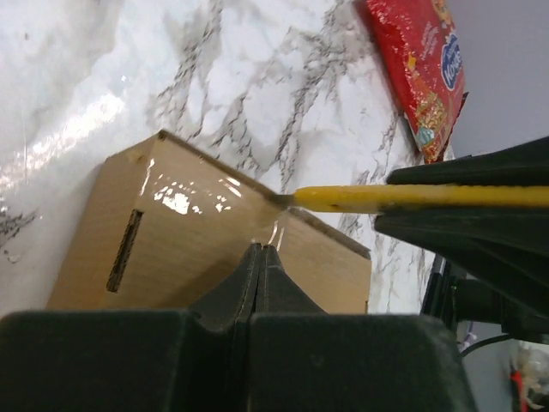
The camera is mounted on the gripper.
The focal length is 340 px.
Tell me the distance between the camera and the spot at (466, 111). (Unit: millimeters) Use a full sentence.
The depth at the spot at (466, 111) is 615 mm.
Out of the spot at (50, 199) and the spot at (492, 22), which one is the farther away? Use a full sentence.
Comparing the spot at (492, 22) and the spot at (50, 199), the more distant object is the spot at (492, 22).
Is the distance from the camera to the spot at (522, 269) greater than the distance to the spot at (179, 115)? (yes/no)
no
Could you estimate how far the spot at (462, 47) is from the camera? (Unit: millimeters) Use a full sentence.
The camera sees the spot at (462, 47) at a depth of 544 mm.
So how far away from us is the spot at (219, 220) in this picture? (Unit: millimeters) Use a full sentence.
The range from the camera to the spot at (219, 220) is 149 mm.
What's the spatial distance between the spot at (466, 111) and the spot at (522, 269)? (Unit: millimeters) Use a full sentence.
The 3D distance between the spot at (466, 111) and the spot at (522, 269) comes to 599 mm.
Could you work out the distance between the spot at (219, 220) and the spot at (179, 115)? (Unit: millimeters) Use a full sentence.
The spot at (219, 220) and the spot at (179, 115) are 86 mm apart.
